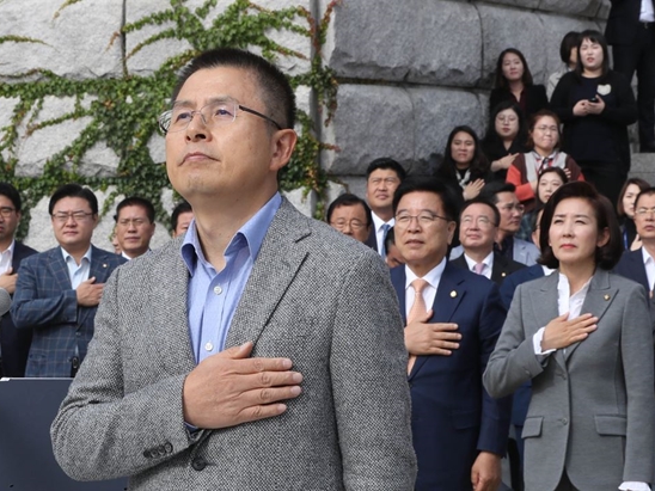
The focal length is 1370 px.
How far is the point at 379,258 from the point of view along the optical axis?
2730mm

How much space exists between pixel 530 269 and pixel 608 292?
174cm

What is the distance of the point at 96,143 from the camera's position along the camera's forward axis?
35.3 ft

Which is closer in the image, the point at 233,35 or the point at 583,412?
the point at 583,412

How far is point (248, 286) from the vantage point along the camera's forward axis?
8.84 ft

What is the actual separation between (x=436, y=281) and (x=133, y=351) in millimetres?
3222

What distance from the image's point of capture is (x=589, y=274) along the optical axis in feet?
18.9

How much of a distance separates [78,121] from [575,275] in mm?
5980

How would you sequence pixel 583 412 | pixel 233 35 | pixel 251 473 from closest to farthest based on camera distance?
pixel 251 473
pixel 583 412
pixel 233 35

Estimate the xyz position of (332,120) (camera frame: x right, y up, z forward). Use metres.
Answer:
(0.04, 0.93, 10.12)

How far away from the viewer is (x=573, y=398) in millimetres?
5496

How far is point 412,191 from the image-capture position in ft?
19.6

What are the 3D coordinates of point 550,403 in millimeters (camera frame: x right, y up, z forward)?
(905, -640, 5551)

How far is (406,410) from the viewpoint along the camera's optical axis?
2716mm

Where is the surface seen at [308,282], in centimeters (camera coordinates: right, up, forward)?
(-4, -7, 268)

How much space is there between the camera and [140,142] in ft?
34.7

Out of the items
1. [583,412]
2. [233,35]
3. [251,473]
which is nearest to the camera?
[251,473]

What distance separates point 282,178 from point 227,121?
24.0 feet

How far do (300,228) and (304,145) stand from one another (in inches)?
288

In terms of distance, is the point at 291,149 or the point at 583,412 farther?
the point at 583,412

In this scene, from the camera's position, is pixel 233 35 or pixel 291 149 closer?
pixel 291 149

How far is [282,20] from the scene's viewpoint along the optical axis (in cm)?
1001

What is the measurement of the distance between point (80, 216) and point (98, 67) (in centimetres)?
340
